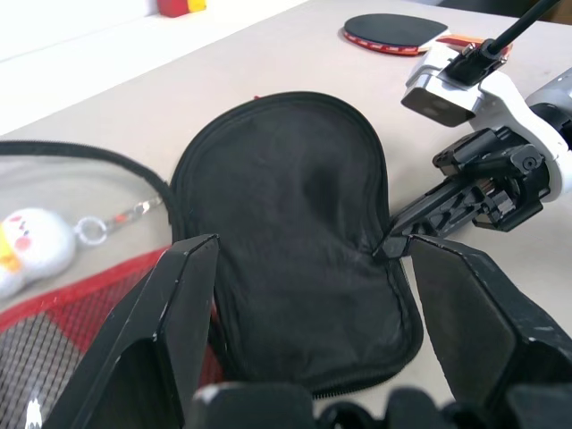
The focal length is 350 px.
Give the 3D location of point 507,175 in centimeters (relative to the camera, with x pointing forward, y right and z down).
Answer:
(18.3, 11.6, -2.1)

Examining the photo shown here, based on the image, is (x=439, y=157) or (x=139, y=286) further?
(x=439, y=157)

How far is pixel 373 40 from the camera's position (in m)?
0.522

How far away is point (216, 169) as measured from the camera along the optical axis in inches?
10.12

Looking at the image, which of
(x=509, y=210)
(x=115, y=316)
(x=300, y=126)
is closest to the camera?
(x=115, y=316)

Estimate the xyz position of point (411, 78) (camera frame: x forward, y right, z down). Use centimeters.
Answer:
(19.9, 7.1, -7.8)

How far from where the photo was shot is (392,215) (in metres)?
0.254

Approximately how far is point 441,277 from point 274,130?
211 mm

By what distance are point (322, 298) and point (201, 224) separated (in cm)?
9.0

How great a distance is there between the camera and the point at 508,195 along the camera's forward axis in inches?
7.52

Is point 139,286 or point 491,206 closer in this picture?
point 139,286

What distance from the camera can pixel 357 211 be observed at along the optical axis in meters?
0.242

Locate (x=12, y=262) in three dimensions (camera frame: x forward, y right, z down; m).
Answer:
(0.194, -0.153, 0.026)

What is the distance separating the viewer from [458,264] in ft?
0.257

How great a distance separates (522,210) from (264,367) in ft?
0.525

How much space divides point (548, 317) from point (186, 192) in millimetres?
218

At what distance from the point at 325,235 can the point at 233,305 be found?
0.248ft

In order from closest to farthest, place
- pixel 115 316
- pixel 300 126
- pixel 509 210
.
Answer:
pixel 115 316 < pixel 509 210 < pixel 300 126

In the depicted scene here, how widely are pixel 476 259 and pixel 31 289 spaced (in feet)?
0.829

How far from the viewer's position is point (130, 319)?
6.3 centimetres

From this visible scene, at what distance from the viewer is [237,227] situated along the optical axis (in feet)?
0.766

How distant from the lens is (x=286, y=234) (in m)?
0.234
